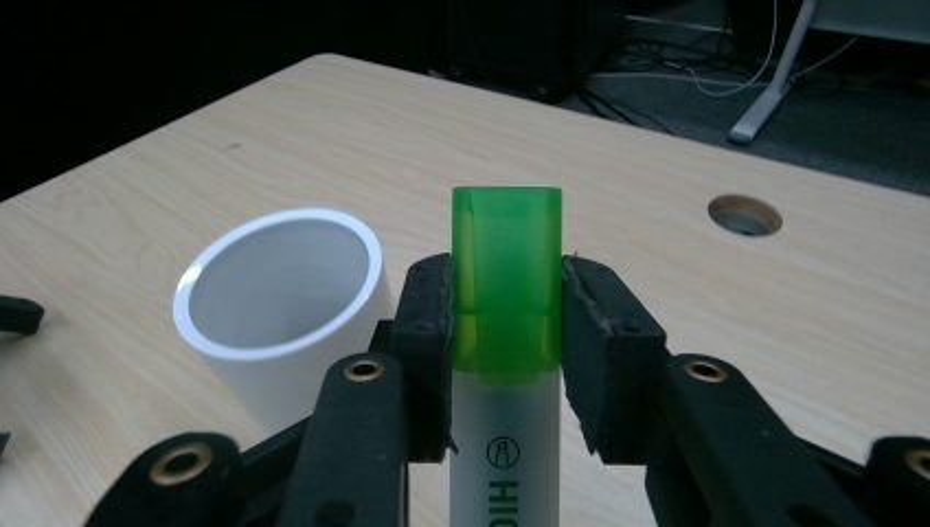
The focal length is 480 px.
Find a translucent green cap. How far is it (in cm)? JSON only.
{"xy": [505, 216], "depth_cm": 9.2}
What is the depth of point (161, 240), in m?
0.375
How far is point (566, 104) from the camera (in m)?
1.811
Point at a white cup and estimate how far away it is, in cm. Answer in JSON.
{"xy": [281, 295], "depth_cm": 24.1}
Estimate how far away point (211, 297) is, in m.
0.208
